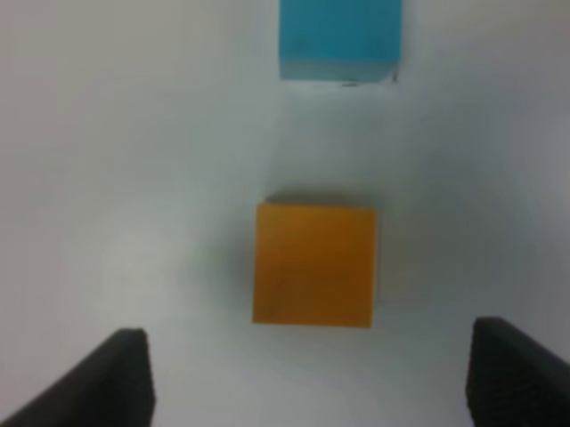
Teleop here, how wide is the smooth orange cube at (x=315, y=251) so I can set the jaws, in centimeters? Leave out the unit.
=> 4.0
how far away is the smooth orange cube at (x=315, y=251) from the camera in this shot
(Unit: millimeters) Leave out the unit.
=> 184
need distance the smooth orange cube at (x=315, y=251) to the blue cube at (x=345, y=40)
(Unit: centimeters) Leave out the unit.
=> 7.2
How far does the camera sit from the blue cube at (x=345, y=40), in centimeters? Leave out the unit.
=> 18.2
